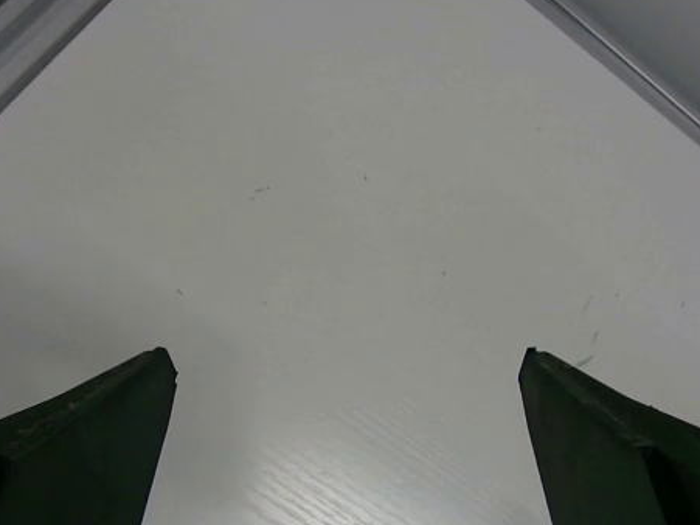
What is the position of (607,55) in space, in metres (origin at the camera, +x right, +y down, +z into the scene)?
(0.196, -0.158, 0.461)

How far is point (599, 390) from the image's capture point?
0.111 meters

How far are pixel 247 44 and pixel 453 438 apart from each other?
258mm

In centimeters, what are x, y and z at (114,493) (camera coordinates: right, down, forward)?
(-4.5, 4.4, 11.6)

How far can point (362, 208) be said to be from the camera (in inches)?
14.13

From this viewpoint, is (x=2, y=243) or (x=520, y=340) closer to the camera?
(x=2, y=243)

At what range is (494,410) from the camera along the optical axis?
352 mm

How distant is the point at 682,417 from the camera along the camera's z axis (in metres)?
0.394

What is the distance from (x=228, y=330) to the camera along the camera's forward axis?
31.6cm

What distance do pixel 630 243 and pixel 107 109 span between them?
34.3 centimetres

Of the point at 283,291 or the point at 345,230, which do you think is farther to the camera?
the point at 345,230

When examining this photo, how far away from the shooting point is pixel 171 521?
0.931ft

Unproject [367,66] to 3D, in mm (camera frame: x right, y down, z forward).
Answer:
(11, -123, 386)

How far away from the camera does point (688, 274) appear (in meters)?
0.427

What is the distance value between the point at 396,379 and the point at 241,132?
0.164 metres

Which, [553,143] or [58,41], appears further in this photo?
[553,143]

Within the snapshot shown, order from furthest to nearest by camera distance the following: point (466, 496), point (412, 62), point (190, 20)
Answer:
point (412, 62)
point (190, 20)
point (466, 496)

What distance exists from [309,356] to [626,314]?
22.1 cm

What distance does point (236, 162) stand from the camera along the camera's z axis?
342 mm

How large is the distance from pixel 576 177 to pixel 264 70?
220mm

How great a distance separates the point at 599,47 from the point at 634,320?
0.692 ft

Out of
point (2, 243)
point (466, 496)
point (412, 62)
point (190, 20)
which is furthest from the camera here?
point (412, 62)

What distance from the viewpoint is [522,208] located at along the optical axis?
0.395 meters
